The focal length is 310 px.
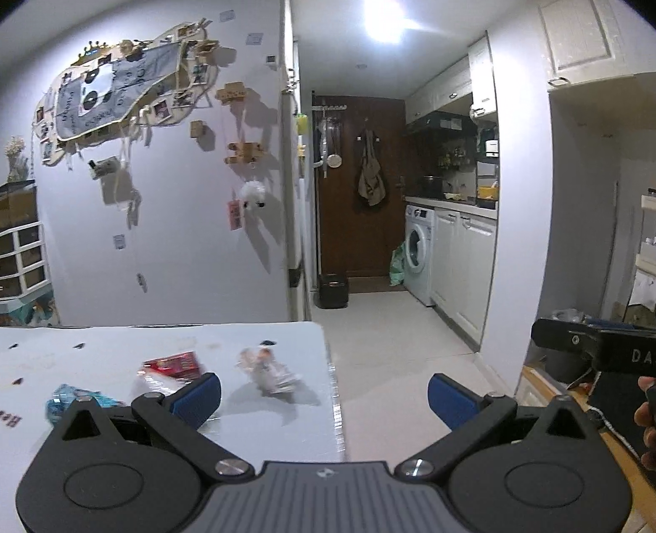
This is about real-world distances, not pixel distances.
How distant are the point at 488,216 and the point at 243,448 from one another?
1678 mm

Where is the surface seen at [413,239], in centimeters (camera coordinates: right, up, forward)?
(75.6, 24.9, 272.9)

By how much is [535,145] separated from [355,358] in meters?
1.516

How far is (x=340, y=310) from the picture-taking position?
2.557 meters

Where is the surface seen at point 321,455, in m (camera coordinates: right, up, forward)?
(-0.006, -0.191, 0.278)

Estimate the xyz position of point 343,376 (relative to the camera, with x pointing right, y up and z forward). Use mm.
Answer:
(85, -598, 1636)

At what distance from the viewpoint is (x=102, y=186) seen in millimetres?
963

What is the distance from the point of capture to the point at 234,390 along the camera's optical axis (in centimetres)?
39.3

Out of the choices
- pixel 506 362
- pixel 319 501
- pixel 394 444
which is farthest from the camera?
pixel 506 362

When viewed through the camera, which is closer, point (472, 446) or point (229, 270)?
point (472, 446)

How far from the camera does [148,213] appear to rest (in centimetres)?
101.3

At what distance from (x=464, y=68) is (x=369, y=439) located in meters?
2.232

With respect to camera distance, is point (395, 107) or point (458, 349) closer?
point (458, 349)

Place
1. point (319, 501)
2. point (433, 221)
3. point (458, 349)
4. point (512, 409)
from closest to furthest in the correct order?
point (319, 501)
point (512, 409)
point (458, 349)
point (433, 221)

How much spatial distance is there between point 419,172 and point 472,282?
168.3 cm

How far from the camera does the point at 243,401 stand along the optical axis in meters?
0.367

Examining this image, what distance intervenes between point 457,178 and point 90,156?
2875 millimetres

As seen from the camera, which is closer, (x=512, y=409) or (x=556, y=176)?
(x=512, y=409)

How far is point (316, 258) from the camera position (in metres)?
3.064

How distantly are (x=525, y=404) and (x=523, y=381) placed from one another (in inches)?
4.44

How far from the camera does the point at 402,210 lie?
3170 millimetres

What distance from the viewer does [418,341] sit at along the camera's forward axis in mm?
2010

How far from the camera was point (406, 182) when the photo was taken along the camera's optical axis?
3108 mm
